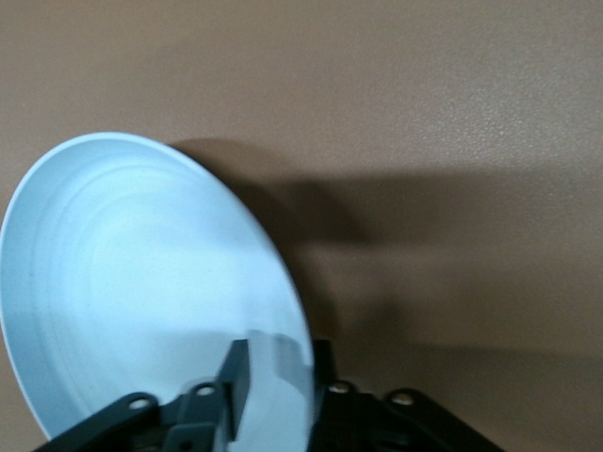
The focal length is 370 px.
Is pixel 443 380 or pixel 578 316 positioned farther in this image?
pixel 443 380

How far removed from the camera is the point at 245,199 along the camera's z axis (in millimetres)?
170

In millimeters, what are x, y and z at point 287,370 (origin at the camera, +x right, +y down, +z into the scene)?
(-7, 63, 160)

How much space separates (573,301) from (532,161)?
0.052 m

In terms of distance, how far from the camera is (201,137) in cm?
17.4

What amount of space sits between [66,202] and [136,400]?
0.405 feet

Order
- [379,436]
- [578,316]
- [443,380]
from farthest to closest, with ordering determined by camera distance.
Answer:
[443,380] → [578,316] → [379,436]

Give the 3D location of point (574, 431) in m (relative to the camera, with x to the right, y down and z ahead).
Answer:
(0.100, 0.076, 0.135)

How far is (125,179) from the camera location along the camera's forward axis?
174mm

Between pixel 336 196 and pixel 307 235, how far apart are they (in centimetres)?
2.2

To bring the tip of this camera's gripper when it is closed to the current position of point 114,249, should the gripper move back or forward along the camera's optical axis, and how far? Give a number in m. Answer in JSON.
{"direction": "forward", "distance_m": 0.029}

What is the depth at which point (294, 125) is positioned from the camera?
0.512ft

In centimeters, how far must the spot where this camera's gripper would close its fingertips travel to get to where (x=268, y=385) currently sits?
1.4

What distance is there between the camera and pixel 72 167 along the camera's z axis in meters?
0.171

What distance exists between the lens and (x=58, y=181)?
0.176m

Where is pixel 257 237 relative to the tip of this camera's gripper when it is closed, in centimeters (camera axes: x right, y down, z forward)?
(-1.0, -5.5, 0.1)

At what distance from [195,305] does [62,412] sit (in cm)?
11.4

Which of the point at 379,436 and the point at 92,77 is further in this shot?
the point at 92,77

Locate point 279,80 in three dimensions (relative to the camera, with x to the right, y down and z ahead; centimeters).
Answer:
(-1.1, -6.3, 15.6)

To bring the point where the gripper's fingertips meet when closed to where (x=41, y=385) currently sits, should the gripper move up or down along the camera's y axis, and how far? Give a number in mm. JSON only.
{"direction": "down", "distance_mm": 32}

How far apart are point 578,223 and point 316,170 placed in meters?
0.097

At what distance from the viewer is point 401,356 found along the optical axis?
15.4cm

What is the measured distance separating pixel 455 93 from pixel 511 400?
0.120 metres

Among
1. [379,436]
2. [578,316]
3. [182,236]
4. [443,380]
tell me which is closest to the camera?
[379,436]

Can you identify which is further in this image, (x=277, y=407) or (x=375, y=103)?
(x=277, y=407)

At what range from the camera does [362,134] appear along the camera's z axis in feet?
0.480

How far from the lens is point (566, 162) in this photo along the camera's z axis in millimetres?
123
